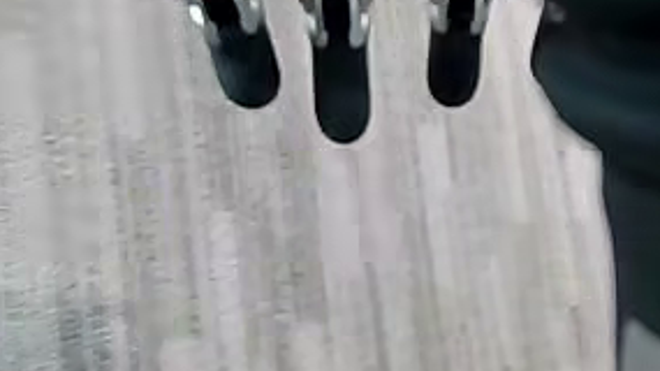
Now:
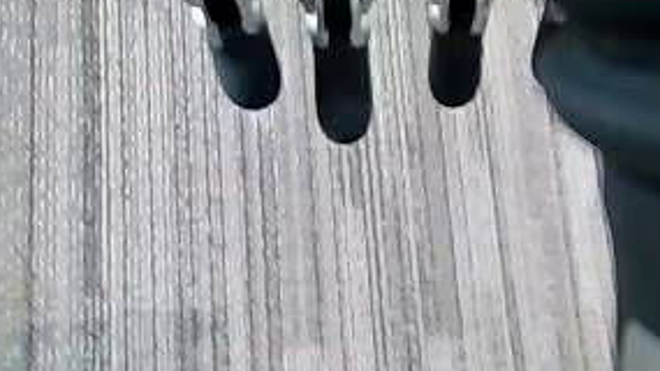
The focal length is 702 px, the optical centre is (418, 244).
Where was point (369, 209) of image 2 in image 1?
[239, 212]
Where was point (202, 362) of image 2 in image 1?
[86, 358]
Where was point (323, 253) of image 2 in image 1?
[197, 255]
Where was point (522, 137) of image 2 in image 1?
[385, 138]
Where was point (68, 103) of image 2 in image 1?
out of view
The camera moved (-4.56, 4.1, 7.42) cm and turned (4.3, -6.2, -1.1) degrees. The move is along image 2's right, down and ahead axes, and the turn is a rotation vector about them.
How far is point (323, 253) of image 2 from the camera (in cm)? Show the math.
In image 1: (197, 255)
Lens distortion: small
Corrected for the turn = (197, 255) rotated by (-4.3, 6.2, 1.1) degrees = (277, 303)
Shift in y = 303 - 253 = 50 px
Pixels from centre = 303 - 244 = 59 px
Depth = (focal length * move down - pixels from centre * move ahead) / shift = (702 * 4.1 - 59 * 7.42) / 50 = (2878.2 - 437.78) / 50 = 2440.42 / 50 = 48.8 cm
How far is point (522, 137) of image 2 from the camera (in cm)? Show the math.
In image 1: (385, 138)
Lens distortion: small
Corrected for the turn = (385, 138) rotated by (-4.3, 6.2, 1.1) degrees = (463, 191)
Shift in x = 463 - 522 = -59 px
Pixels from centre = 463 - 418 = 45 px
Depth = (focal length * move right - pixels from centre * move ahead) / shift = (702 * (-4.56) - 45 * 7.42) / (-59) = (-3201.12 - 333.9) / (-59) = -3535.02 / (-59) = 59.9 cm
